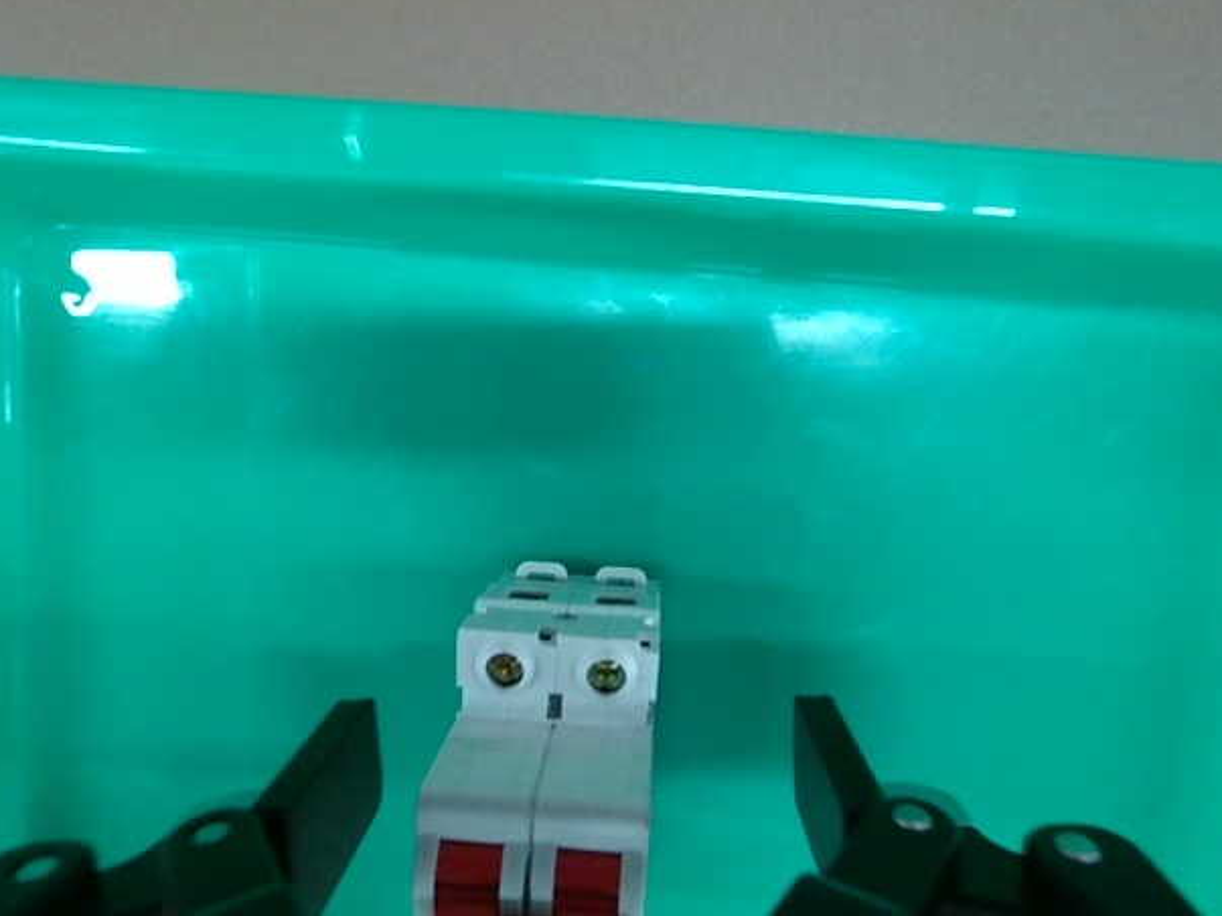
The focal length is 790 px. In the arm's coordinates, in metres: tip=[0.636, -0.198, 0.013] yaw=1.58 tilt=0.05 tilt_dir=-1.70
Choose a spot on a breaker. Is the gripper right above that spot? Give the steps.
Breaker: at (554, 756)
Where the gripper would land: (585, 718)
Gap right in the picture ≈ -0.001 m
Gap up in the picture ≈ 0.010 m (measured in the arm's xy plane; from this camera angle, the point appears below the landing spot)
Picture right, in the arm's axes = (cos(yaw), sin(yaw)) = (cos(1.58), sin(1.58)) = (-0.009, 1.000)
Picture up, in the arm's axes = (-sin(yaw), cos(yaw)) = (-1.000, -0.009)
Move = gap right × picture right + gap up × picture up = -0.001 × (-0.009, 1.000) + 0.010 × (-1.000, -0.009) = (-0.010, -0.001) m
New position = tip + move = (0.636, -0.198) + (-0.010, -0.001) = (0.626, -0.199) m
Distance to move = √((-0.010)² + (-0.001)²) = 0.010 m
Lined up (within 0.02 m)? 0.010 < 0.02, so yes
